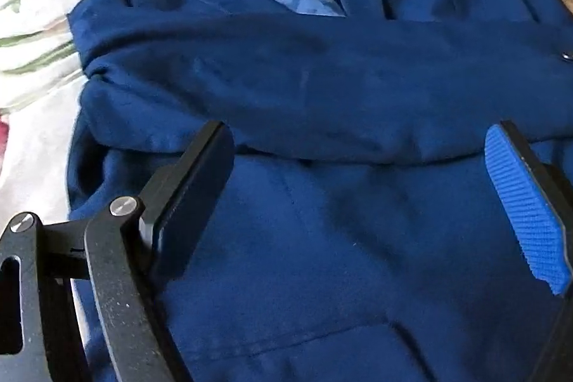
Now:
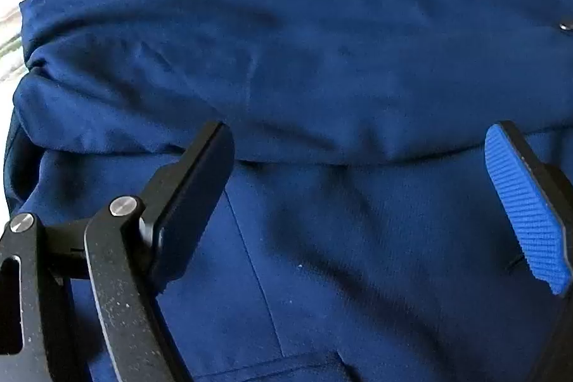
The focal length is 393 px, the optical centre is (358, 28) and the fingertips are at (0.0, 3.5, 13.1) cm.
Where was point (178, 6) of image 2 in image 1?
[231, 28]
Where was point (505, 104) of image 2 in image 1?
[515, 116]
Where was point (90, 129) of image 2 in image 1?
[160, 131]
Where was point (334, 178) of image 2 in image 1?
[378, 174]
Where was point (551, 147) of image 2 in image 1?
[552, 153]
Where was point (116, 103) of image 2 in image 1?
[183, 109]
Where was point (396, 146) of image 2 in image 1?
[429, 150]
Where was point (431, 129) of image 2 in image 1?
[457, 135]
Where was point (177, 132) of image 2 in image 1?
[246, 135]
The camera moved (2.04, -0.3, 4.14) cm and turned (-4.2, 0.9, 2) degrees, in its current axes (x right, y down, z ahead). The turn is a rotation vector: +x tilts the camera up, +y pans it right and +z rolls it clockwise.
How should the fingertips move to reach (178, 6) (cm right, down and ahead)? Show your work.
Match in image 1: (231, 28)
Lens distortion: too large to triangulate
Depth ≈ 24.7 cm
Right of the camera ≈ -12.3 cm
Down from the camera ≈ -1.5 cm
From the fingertips = (right, down, depth) − fingertips = (-12.3, -1.5, 24.7) − (0.0, 3.5, 13.1) = (-12.3, -5.0, 11.6) cm
If I closed now, would that point be between the fingertips? no
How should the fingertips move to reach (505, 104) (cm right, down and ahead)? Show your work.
Match in image 1: (515, 116)
Lens distortion: too large to triangulate
Depth ≈ 18.5 cm
Right of the camera ≈ 7.4 cm
Down from the camera ≈ 3.8 cm
From the fingertips = (right, down, depth) − fingertips = (7.4, 3.8, 18.5) − (0.0, 3.5, 13.1) = (7.4, 0.3, 5.4) cm
If I closed now, would that point be between the fingertips? no
